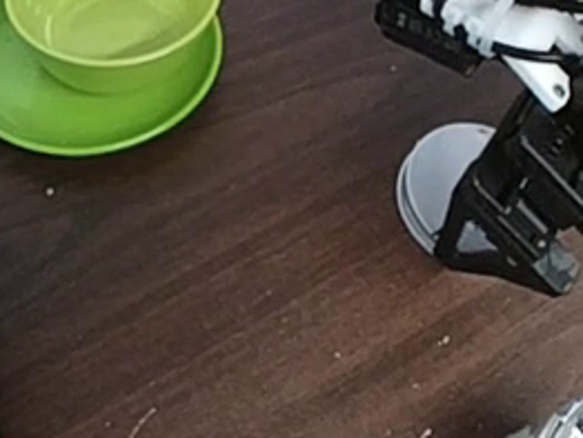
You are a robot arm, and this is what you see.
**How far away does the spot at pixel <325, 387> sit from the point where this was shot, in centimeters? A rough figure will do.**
Around 34 centimeters.

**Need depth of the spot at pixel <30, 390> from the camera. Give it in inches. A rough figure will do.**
I'd say 13 inches.

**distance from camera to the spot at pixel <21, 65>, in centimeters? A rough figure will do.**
I'd estimate 39 centimeters.

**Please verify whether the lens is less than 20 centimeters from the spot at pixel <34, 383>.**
Nope

